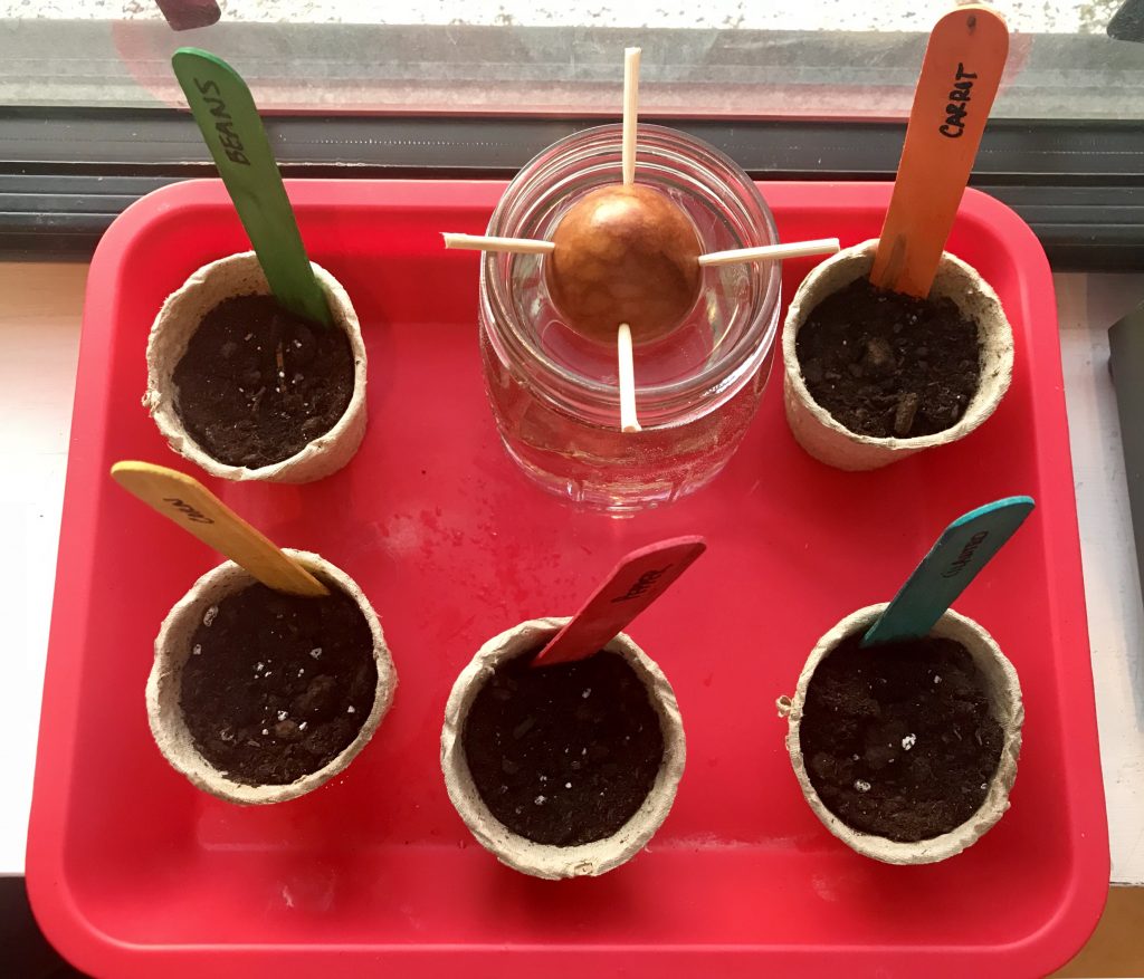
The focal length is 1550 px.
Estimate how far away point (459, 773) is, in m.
0.430
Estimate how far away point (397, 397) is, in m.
0.495
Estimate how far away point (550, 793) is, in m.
0.438
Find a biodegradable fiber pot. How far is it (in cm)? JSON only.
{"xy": [1002, 712], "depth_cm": 44.0}
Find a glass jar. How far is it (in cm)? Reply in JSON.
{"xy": [668, 368], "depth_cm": 44.4}
